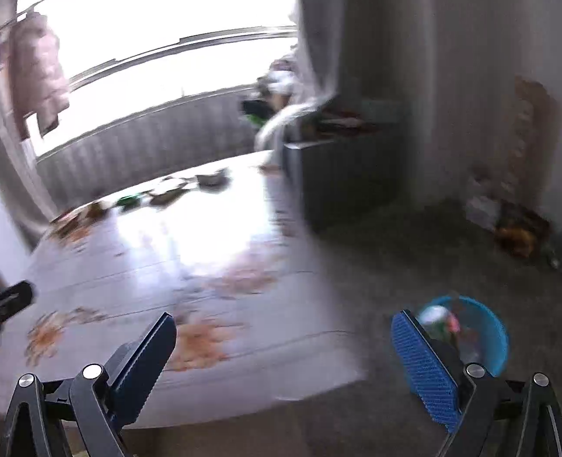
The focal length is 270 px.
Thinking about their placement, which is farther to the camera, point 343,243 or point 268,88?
point 268,88

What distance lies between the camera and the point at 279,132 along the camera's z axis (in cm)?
102.3

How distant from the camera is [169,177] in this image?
0.598 m

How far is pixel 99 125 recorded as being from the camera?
1647mm

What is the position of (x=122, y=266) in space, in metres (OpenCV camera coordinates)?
(-0.257, 0.058, 0.376)

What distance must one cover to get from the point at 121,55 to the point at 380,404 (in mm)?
2598

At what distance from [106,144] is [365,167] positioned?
191.9 centimetres

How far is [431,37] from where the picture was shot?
794 mm

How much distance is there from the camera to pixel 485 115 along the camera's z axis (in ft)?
3.468

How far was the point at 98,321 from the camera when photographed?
0.931 feet

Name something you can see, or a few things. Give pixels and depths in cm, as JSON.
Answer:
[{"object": "blue bin", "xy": [483, 334], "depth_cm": 48.7}]

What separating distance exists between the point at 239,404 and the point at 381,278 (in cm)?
81.3

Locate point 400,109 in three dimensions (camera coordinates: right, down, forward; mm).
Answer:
(554, -566, 1082)

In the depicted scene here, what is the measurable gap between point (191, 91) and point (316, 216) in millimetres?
1489

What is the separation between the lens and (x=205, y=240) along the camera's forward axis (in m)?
0.407

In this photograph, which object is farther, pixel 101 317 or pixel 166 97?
pixel 166 97

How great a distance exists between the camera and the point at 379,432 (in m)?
0.479

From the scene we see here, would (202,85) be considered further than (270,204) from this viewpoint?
Yes
